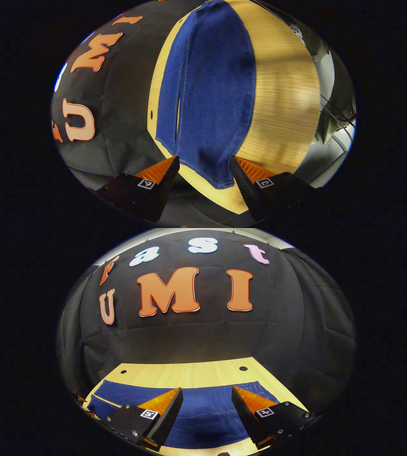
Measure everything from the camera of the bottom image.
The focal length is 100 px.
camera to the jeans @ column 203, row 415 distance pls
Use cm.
28.6 centimetres

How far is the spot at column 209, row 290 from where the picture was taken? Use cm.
46.8 centimetres

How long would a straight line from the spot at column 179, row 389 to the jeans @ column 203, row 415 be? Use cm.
25.7 centimetres

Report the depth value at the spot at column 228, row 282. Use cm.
45.4 centimetres

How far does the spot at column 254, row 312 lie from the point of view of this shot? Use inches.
21.4 inches

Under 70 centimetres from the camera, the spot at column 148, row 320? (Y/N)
Y

